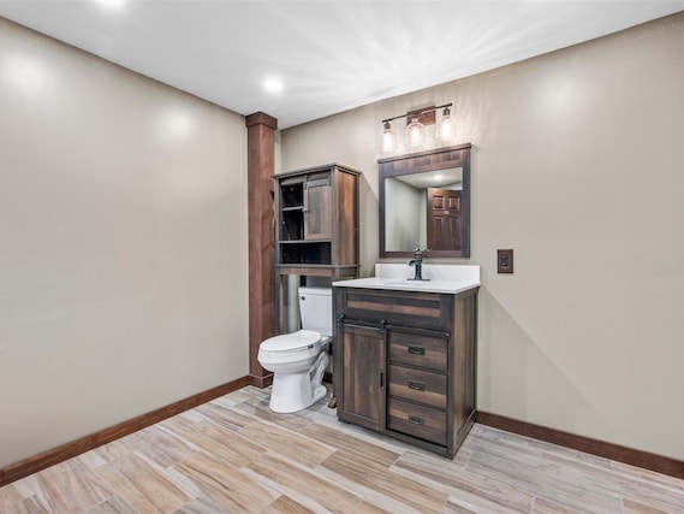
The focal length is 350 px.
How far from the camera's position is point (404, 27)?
1.83 metres

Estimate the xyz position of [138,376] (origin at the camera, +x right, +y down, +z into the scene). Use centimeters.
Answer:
(-133, 78, 231)

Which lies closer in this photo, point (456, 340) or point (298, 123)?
point (456, 340)

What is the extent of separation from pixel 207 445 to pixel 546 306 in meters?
2.20

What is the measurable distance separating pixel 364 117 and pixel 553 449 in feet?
8.47

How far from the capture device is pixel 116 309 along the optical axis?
2198 mm

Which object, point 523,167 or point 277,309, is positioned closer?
point 523,167

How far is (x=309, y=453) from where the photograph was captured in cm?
201

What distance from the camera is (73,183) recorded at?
201 cm

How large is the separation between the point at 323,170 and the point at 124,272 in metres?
1.52

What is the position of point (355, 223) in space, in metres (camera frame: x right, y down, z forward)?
(0.11, -0.27, 2.80)

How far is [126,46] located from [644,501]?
11.6 ft

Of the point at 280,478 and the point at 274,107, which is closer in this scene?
the point at 280,478

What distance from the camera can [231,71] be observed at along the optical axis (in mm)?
2288

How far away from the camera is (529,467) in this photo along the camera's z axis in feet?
6.06

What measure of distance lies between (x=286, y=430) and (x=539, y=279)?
1.85m

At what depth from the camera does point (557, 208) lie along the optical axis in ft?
6.74

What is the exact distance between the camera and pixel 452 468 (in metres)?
1.84

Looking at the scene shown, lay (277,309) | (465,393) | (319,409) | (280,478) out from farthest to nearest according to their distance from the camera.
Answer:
(277,309) > (319,409) > (465,393) > (280,478)

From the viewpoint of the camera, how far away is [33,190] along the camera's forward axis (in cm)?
186

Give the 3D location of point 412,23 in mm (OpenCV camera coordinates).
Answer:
(368, -1207, 1805)

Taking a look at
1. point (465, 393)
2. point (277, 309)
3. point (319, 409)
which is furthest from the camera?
point (277, 309)

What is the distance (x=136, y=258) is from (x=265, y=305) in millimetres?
1070
